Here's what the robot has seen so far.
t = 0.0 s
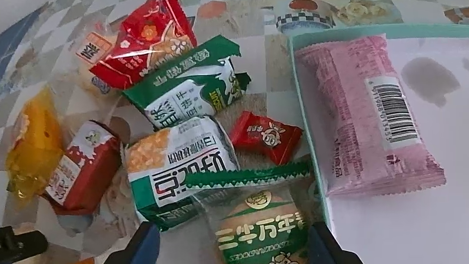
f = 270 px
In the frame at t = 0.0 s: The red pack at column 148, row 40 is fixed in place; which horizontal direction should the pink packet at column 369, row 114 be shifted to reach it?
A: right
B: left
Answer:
B
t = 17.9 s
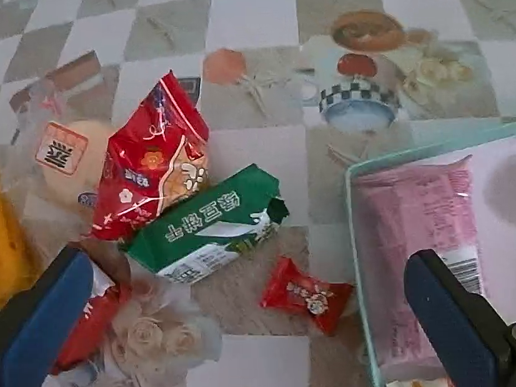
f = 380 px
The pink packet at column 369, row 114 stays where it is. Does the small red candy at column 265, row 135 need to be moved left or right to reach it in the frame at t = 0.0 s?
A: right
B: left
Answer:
A
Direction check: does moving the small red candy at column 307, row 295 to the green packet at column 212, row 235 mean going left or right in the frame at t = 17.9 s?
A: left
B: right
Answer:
A
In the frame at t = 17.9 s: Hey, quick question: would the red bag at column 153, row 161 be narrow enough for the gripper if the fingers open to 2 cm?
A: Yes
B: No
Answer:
B
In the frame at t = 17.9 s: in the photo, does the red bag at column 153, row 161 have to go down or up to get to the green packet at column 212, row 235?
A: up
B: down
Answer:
B
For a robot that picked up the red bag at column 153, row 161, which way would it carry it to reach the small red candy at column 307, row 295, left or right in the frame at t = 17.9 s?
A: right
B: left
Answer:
A
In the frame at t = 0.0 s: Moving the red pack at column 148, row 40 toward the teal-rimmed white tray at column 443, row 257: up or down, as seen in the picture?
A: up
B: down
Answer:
B
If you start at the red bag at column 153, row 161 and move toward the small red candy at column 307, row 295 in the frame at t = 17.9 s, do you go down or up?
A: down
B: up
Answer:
A
